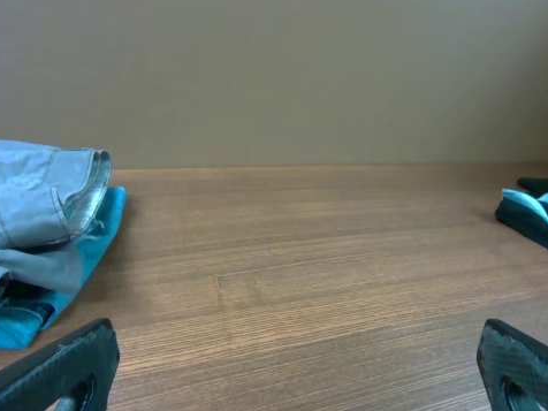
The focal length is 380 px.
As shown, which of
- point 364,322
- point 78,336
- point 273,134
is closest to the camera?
point 78,336

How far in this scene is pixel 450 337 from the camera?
1.115ft

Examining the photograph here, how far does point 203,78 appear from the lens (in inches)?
21.89

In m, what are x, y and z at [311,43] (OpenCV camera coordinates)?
(0.058, -0.250, 0.572)

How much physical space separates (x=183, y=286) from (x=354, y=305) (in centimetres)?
16.9

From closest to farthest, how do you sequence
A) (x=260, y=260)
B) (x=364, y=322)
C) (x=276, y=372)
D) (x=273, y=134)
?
(x=276, y=372) → (x=364, y=322) → (x=260, y=260) → (x=273, y=134)

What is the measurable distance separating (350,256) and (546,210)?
0.362 metres

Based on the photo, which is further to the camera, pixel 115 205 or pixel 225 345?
pixel 115 205

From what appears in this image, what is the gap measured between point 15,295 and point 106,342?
26.8 centimetres

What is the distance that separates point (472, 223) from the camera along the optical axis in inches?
21.50

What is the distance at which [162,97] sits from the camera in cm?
55.4

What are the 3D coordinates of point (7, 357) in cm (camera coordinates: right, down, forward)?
(-19.6, 11.2, 28.8)

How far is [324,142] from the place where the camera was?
0.669 metres

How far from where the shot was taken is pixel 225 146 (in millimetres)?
620

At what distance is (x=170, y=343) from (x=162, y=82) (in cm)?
37.7

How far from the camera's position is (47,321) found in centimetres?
30.9

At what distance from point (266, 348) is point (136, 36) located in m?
0.431

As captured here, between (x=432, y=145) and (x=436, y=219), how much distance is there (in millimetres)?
257

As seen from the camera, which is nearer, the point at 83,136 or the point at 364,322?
the point at 364,322

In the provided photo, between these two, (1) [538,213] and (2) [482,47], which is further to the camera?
(2) [482,47]

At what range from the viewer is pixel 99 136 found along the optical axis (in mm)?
557

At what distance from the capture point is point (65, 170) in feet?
1.300

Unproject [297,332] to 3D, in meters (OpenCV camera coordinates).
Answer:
(0.021, 0.113, 0.333)
